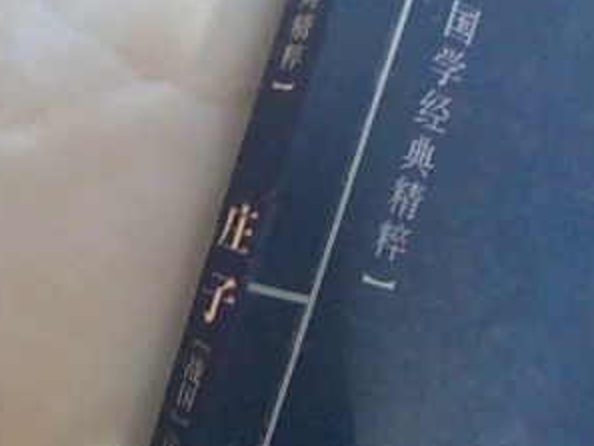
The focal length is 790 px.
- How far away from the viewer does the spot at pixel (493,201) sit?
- 10.7 cm.
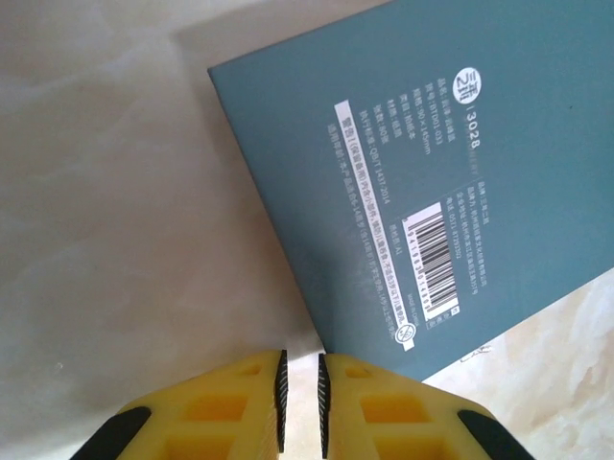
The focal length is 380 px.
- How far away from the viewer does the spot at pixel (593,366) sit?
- 15.8 cm.
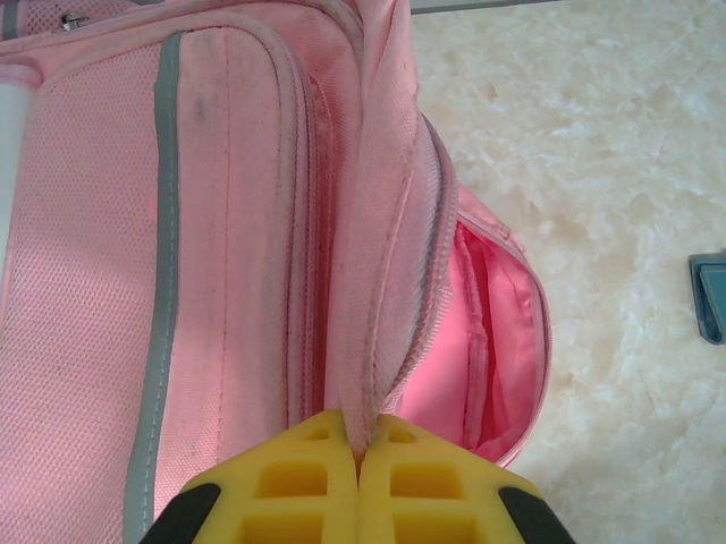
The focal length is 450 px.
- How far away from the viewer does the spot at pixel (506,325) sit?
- 30.9 cm.
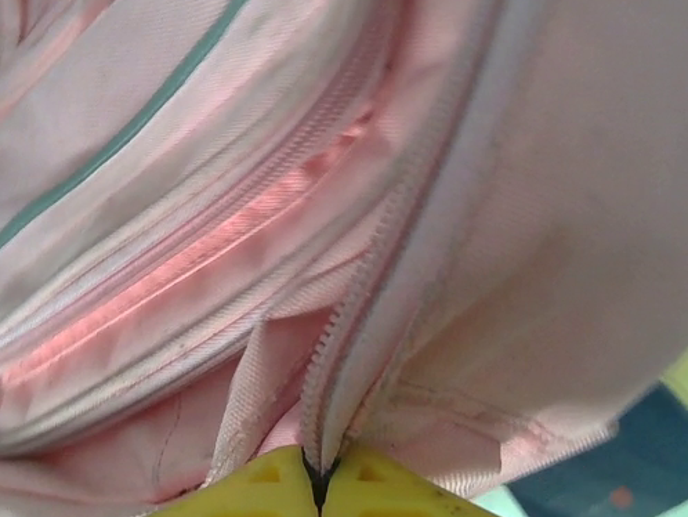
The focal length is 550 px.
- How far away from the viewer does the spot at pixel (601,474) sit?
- 20.9 cm.
